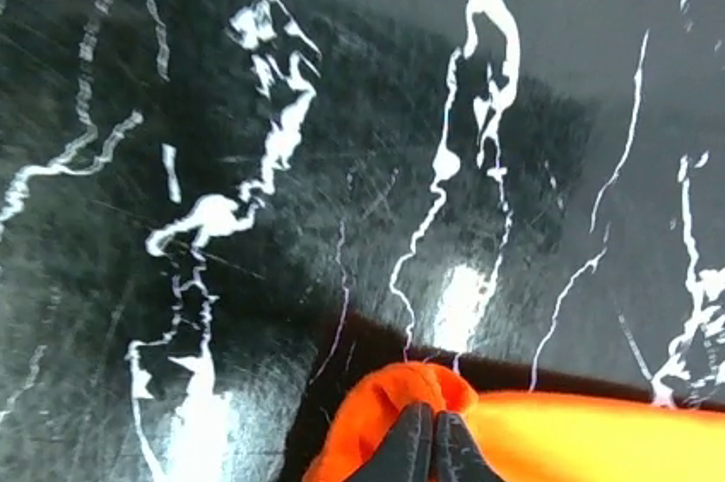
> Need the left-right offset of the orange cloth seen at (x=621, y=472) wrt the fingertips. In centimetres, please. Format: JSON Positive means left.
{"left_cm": -6.2}
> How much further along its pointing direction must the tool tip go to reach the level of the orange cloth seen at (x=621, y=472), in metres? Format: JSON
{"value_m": 0.030}
